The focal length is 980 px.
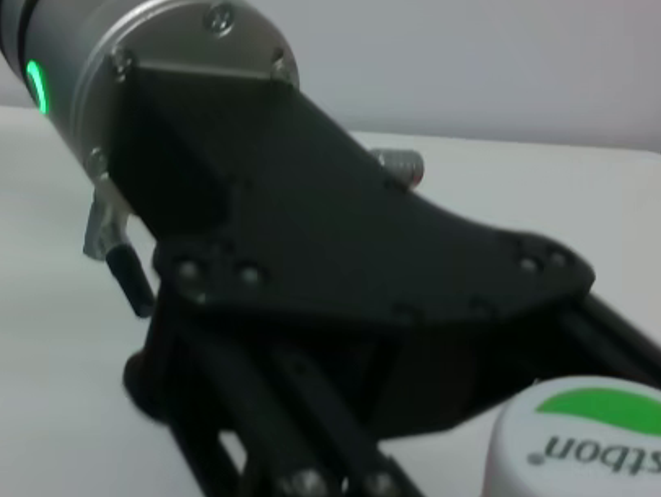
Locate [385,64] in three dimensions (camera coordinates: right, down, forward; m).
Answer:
(0.038, -0.130, 0.706)

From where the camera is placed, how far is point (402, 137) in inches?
28.19

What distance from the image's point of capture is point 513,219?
24.63 inches

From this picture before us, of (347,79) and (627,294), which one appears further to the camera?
(347,79)

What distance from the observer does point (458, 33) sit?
701mm

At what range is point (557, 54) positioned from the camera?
2.366 ft

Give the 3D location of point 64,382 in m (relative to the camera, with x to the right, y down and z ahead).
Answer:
(-0.118, 0.059, 0.431)

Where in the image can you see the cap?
[609,466]

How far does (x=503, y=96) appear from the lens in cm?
73.3

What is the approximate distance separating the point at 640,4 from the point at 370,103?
0.197 m

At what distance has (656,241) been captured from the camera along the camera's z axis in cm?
62.3

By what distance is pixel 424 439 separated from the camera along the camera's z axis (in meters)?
0.433

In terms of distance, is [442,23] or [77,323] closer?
[77,323]

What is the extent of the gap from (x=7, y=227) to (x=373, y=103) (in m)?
0.295

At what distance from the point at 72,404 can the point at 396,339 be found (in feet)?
0.921

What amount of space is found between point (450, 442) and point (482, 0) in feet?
1.201

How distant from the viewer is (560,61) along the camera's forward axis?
2.374ft

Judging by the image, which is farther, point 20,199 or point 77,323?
point 20,199
